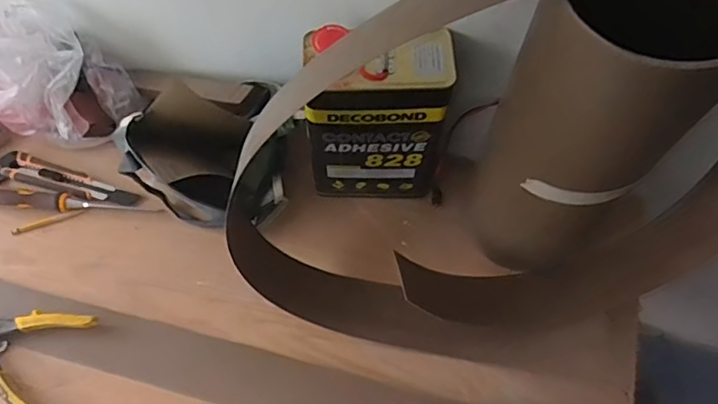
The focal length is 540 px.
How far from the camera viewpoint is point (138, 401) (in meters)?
0.67

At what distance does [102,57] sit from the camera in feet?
2.78

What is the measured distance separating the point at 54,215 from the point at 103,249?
0.10m

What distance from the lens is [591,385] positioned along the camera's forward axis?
27.00 inches

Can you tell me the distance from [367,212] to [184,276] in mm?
279

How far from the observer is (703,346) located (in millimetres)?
1348

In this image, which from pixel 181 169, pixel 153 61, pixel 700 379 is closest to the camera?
pixel 181 169

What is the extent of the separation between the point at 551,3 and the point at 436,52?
0.592ft

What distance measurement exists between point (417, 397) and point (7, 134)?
75.1 centimetres

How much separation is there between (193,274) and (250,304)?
3.83 inches

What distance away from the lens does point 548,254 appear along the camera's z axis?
0.70m

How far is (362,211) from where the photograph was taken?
804 mm

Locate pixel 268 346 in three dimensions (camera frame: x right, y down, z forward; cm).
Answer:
(-12.3, 19.5, 71.8)

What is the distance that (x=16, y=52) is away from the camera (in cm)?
74.9

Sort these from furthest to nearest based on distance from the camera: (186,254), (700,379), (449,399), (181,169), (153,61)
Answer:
(700,379) → (153,61) → (186,254) → (449,399) → (181,169)

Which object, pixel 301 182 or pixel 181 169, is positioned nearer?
pixel 181 169

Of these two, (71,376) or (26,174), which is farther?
(26,174)

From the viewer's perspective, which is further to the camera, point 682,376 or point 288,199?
point 682,376

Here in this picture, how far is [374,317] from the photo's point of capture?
74.1 cm

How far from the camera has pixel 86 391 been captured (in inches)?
26.39

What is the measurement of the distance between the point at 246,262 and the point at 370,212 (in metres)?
0.23

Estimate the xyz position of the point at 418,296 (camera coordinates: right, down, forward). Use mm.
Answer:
(80, 130, 747)

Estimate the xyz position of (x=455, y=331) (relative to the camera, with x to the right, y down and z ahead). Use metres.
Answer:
(0.130, 0.176, 0.742)
